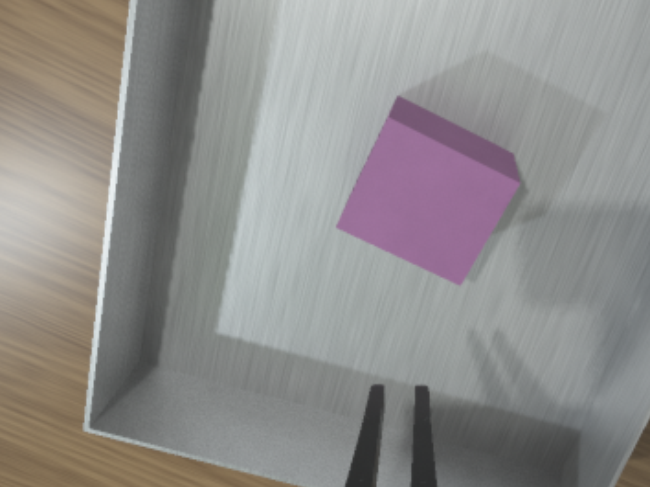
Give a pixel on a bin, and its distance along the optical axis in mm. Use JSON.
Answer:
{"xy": [502, 28], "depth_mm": 285}

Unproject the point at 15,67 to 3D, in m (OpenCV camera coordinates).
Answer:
(-0.133, -0.077, 0.334)

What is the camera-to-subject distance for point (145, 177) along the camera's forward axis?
1.030ft

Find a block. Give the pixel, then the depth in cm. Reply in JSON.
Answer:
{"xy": [430, 192], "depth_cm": 27.6}

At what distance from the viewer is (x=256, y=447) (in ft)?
1.13

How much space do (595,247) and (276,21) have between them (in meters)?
0.17

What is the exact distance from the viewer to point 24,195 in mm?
359

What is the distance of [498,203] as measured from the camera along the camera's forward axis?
0.893ft

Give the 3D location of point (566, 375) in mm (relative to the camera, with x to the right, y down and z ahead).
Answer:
(121, 66, 344)

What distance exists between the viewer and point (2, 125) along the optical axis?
34.7 cm

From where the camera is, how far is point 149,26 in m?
0.27

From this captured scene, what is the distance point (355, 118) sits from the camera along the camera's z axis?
312mm

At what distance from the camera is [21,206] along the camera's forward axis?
362 millimetres

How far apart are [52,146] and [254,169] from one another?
0.307ft
